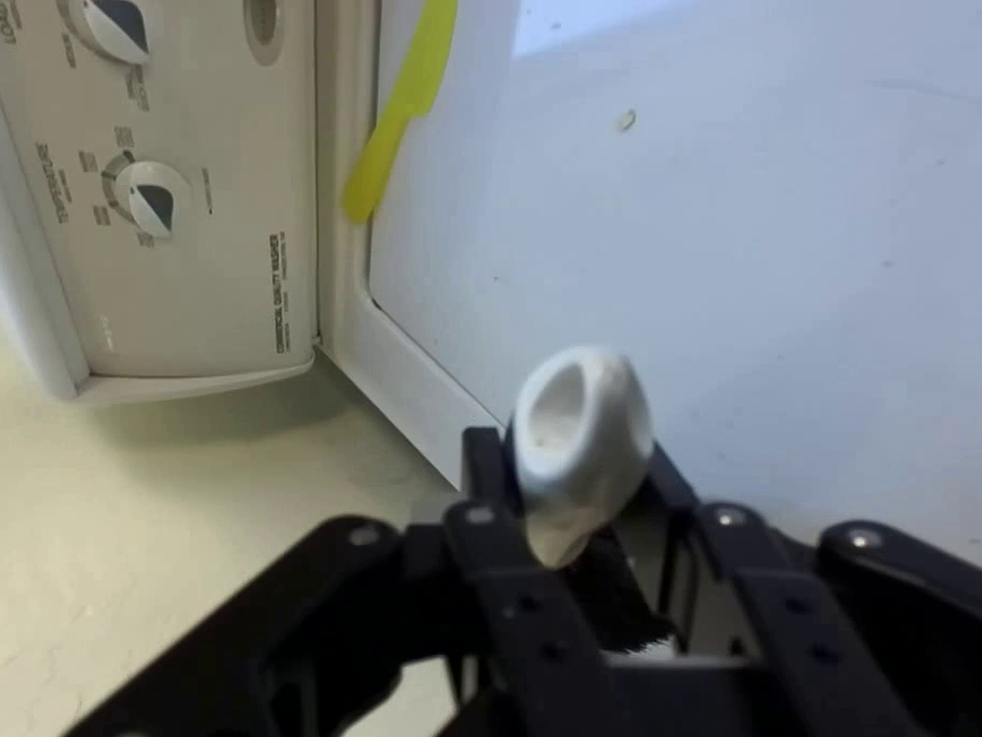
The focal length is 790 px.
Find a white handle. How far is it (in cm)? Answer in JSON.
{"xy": [581, 423], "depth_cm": 14.8}
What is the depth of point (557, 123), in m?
0.30
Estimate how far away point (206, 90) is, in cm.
38.6
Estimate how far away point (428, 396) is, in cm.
47.8
